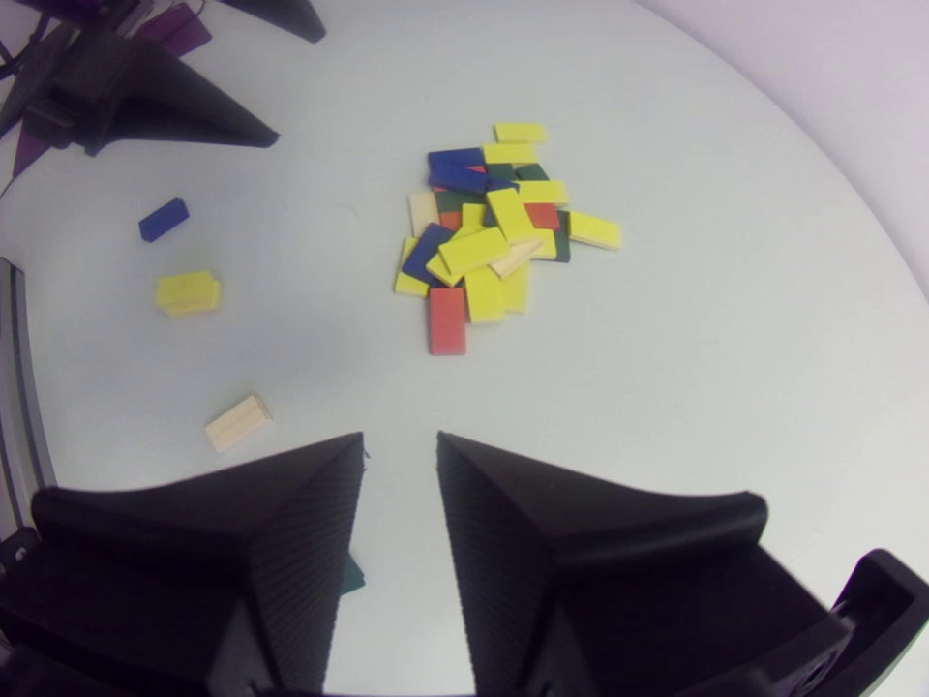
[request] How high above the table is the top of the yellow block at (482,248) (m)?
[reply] 0.023 metres
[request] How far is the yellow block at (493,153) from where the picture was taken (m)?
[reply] 0.328 metres
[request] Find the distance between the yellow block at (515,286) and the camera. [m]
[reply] 0.280 metres
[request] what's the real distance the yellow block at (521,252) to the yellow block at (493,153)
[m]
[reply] 0.103 metres
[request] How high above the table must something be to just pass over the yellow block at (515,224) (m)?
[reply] 0.023 metres
